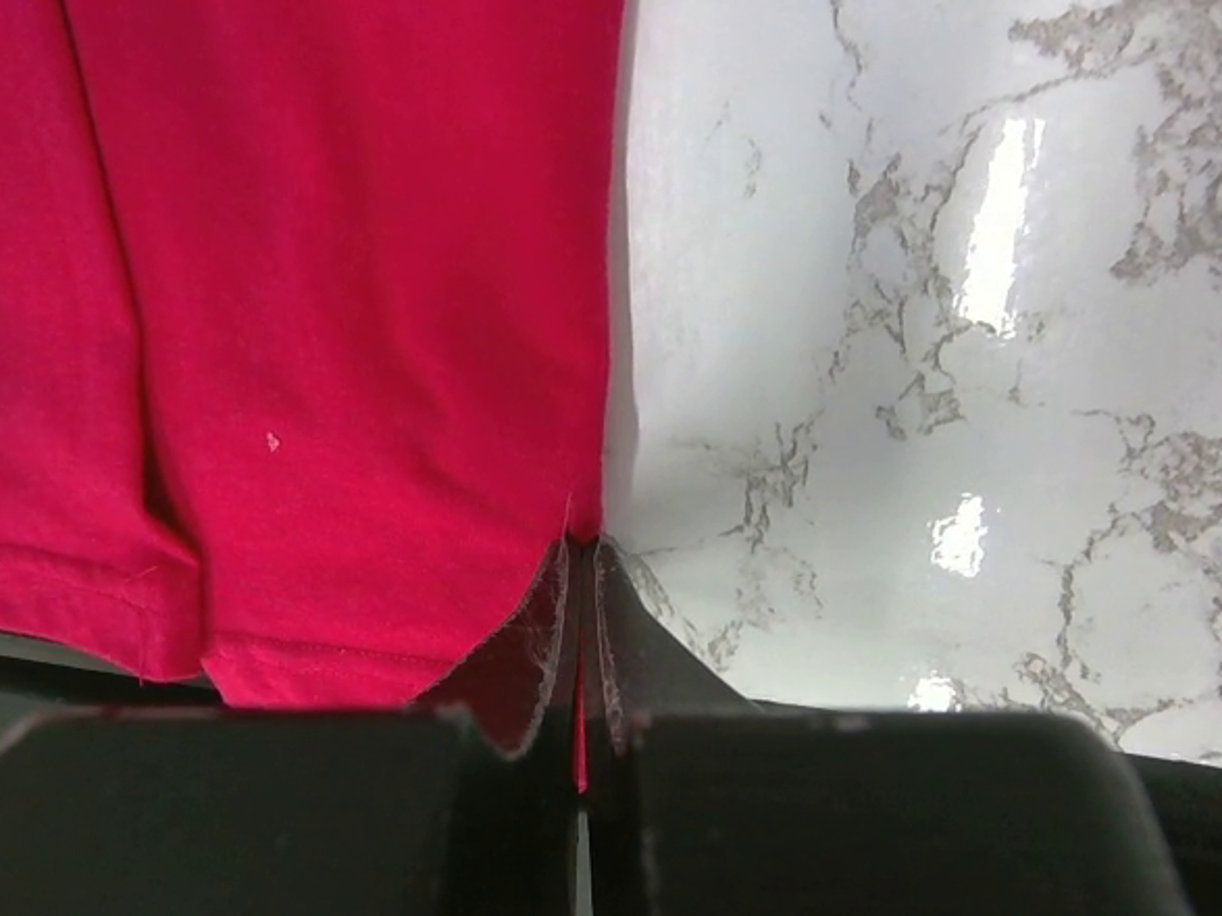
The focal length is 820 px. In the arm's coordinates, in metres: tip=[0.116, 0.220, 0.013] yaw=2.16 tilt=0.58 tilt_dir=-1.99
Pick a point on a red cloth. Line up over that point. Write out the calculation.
Red cloth: at (344, 144)
Going straight down, the gripper lands at: (585, 557)
Offset right in the picture ≈ -0.041 m
Offset up in the picture ≈ 0.070 m
Picture right, in the arm's axes = (cos(yaw), sin(yaw)) = (cos(2.16), sin(2.16)) = (-0.556, 0.831)
Picture up, in the arm's axes = (-sin(yaw), cos(yaw)) = (-0.831, -0.556)
Move = offset right × picture right + offset up × picture up = -0.041 × (-0.556, 0.831) + 0.070 × (-0.831, -0.556) = (-0.035, -0.073) m
Target = tip + move = (0.116, 0.220) + (-0.035, -0.073) = (0.081, 0.147) m
Length of the move = √((-0.035)² + (-0.073)²) = 0.081 m
Lined up before the move (within 0.02 m)? 0.081 ≥ 0.02, so no
